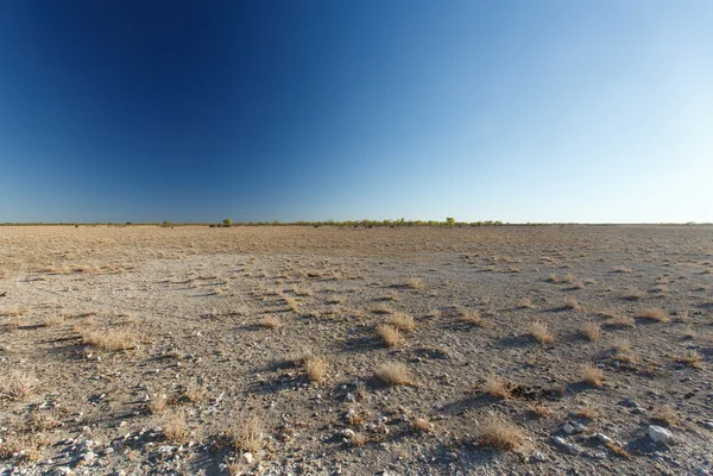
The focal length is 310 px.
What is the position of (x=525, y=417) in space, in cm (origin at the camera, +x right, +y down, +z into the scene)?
(228, 241, 415)

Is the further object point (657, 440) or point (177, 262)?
point (177, 262)

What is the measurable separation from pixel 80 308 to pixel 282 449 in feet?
30.6

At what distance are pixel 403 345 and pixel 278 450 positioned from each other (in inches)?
148

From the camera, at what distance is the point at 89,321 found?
7.96 m

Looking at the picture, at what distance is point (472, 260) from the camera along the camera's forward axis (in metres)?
21.5

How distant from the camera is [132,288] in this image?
12.2 m

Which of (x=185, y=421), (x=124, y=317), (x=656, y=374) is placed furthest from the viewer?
(x=124, y=317)

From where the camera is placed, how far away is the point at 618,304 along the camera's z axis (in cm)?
998

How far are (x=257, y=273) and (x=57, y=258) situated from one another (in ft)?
50.1

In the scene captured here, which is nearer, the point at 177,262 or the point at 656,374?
the point at 656,374

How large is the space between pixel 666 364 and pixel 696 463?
3.12 m

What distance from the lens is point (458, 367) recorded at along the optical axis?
571 cm

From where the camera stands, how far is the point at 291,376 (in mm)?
5273

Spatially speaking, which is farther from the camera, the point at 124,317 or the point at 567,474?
the point at 124,317

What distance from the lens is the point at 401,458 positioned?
133 inches

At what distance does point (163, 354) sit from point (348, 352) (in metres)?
3.68

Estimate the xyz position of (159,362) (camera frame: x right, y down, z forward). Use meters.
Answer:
(-3.67, 2.32, 5.74)

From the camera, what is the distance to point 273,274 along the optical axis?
15945 mm

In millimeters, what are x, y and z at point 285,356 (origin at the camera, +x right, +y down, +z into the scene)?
(-1408, 2354, 6125)

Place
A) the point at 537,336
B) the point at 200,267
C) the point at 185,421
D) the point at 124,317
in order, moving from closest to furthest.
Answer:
the point at 185,421
the point at 537,336
the point at 124,317
the point at 200,267

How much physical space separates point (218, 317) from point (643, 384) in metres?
9.33

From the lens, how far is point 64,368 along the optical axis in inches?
213
